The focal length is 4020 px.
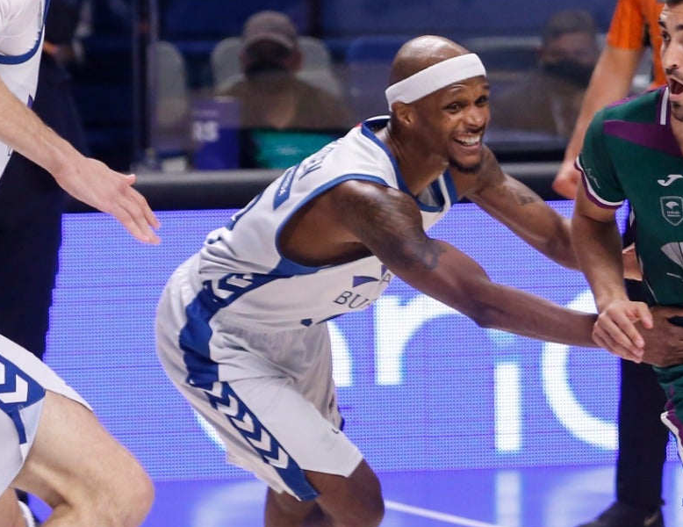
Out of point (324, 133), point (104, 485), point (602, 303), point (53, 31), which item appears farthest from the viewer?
point (324, 133)

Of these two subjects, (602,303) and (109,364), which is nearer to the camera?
(602,303)

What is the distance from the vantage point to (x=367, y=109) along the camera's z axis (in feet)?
57.1

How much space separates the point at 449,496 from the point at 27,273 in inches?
96.9

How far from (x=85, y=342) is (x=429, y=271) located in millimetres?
6412

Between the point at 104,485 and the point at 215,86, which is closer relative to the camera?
the point at 104,485

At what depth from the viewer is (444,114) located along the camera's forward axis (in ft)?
29.0

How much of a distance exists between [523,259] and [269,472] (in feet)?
19.3

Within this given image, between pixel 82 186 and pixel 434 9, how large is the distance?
11.8 metres

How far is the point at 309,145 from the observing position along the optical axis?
16742 millimetres

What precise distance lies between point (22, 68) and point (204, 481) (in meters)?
8.32

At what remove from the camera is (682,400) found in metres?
8.68

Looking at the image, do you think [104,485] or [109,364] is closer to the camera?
[104,485]

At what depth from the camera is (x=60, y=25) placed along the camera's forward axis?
513 inches

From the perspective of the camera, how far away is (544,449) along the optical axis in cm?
1523

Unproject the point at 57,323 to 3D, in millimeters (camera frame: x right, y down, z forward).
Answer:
(-1020, 216, 14468)

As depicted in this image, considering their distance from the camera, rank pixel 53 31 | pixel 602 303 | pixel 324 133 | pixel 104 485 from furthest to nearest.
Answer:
pixel 324 133, pixel 53 31, pixel 602 303, pixel 104 485

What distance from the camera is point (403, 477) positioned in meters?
15.2

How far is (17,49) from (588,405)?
8359mm

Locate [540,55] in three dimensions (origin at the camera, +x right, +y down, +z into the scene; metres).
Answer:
(0.89, -0.93, 17.98)

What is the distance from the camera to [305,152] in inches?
657

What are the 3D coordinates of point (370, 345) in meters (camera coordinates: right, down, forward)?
(0.10, 0.30, 14.79)

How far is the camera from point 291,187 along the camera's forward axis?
9004 millimetres
